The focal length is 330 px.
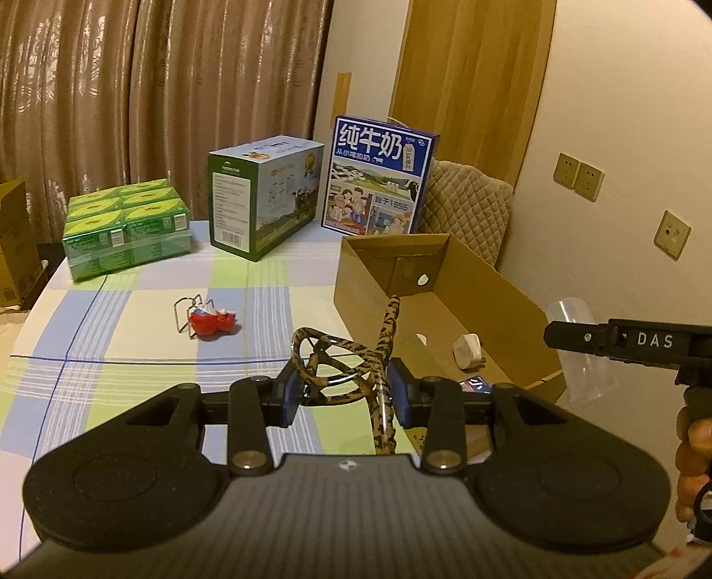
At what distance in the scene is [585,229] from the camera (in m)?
0.744

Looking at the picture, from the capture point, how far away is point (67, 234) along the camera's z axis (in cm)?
44.0

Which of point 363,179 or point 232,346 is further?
point 363,179

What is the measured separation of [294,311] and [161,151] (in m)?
1.248

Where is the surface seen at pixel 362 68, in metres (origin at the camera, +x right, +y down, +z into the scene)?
(0.047, -0.661, 0.873)

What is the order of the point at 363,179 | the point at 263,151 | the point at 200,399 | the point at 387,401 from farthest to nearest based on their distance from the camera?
the point at 363,179
the point at 263,151
the point at 387,401
the point at 200,399

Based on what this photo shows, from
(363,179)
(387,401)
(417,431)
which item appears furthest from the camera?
(363,179)

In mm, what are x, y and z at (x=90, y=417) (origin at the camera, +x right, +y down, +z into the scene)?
(-321, 167, 296)

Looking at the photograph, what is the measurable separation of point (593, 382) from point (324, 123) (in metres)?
1.328

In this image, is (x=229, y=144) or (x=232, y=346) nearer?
(x=232, y=346)

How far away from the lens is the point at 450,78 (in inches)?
28.04

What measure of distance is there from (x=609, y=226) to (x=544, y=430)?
90.3 centimetres

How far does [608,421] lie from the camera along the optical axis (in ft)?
2.118

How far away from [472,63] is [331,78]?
661mm

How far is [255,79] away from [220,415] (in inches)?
59.83

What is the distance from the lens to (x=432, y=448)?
0.211 ft

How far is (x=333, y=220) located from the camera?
31.67 inches

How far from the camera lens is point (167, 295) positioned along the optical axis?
51.7 cm

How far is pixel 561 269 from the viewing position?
0.840m

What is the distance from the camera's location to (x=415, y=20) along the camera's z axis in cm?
60.1

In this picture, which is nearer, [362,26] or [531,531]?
[531,531]

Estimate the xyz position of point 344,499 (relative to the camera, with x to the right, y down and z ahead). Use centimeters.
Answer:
(-0.1, 3.8, 5.0)

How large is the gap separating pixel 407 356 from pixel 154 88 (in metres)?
1.511
